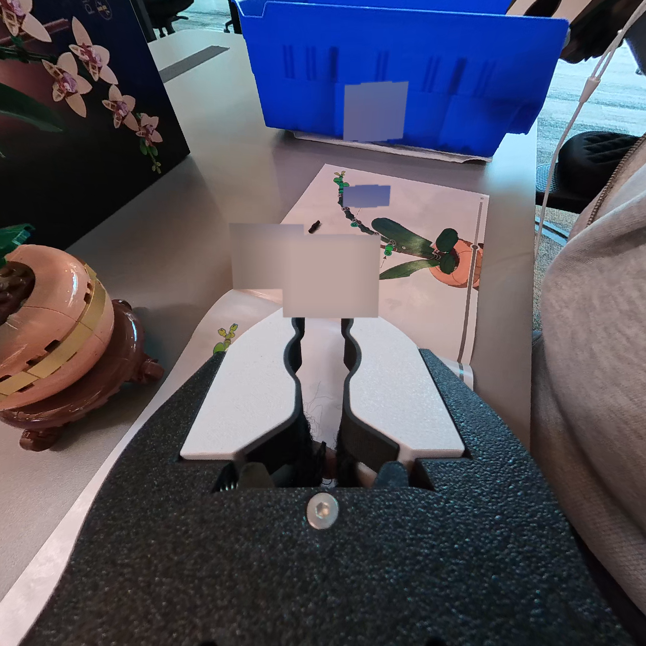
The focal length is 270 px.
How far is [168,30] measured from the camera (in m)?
2.032

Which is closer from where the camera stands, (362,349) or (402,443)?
(402,443)

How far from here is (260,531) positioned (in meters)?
0.047

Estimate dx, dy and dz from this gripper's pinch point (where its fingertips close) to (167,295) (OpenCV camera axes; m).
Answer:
(-0.120, -0.013, 0.065)

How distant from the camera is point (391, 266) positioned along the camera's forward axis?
0.221 meters

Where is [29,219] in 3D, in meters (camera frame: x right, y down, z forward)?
(-0.225, -0.080, 0.208)

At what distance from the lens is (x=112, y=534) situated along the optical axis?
0.051m

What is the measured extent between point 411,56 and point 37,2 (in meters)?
0.274

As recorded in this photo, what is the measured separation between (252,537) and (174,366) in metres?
0.155

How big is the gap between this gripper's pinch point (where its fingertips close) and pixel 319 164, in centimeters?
23.8

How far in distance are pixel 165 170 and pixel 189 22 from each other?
479.9 cm

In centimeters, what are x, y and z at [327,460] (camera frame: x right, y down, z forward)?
(0.2, 7.4, 14.5)

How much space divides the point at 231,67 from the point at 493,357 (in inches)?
25.09

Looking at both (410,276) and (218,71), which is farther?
(218,71)

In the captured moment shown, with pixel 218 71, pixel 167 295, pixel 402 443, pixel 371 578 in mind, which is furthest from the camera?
pixel 218 71

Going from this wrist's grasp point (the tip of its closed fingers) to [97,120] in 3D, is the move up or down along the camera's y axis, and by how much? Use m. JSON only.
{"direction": "up", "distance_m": 0.160}

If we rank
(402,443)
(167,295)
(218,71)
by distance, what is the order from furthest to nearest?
(218,71) > (167,295) > (402,443)

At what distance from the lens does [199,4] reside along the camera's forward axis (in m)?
3.563

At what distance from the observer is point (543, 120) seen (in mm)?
1845

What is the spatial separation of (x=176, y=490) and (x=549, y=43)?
0.363 m

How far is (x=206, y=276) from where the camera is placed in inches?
8.61

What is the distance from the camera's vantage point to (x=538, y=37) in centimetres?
21.1

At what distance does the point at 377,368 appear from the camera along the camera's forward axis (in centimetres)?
8.6

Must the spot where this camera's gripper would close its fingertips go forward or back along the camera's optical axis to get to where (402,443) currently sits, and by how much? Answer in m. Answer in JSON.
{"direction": "back", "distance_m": 0.079}

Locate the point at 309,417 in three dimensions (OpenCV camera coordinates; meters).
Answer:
(-0.008, 0.055, 0.157)

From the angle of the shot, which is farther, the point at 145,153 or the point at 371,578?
the point at 145,153

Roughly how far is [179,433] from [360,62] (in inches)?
13.31
